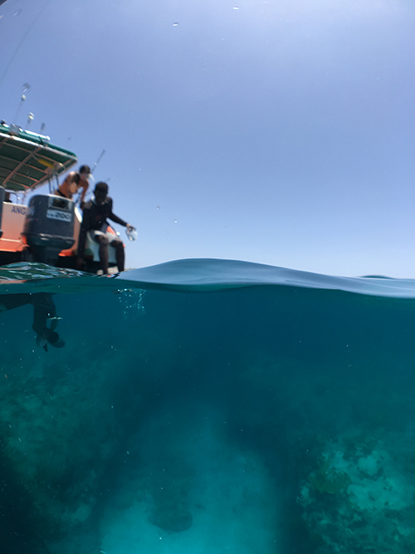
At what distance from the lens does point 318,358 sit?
22.9 feet

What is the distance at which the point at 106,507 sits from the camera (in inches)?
170

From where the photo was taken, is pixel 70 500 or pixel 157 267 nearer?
pixel 70 500

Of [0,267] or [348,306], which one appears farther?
[348,306]

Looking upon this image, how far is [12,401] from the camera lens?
6.78m

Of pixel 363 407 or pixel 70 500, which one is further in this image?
pixel 363 407

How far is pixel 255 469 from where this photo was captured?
15.4ft

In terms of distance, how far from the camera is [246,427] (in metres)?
5.77

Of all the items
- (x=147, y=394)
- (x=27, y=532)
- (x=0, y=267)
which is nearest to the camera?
(x=27, y=532)

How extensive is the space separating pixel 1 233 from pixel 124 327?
544 cm

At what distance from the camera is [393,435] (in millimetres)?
5512

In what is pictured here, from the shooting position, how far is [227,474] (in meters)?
4.75

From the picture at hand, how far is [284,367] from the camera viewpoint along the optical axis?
742cm

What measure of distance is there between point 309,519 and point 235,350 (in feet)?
13.4

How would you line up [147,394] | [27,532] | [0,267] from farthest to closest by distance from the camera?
[147,394] → [0,267] → [27,532]

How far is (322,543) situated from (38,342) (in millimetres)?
7022

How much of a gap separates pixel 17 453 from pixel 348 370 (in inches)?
290

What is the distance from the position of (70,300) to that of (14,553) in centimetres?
549

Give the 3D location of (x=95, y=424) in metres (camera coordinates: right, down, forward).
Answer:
(-2.65, 3.47, 6.53)

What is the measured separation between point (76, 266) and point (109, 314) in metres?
3.80

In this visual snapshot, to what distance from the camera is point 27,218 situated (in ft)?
16.0

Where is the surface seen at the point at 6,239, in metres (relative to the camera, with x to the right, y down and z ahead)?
(-3.88, -0.72, 5.33)

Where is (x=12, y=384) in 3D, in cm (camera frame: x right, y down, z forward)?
(-569, 312, 805)
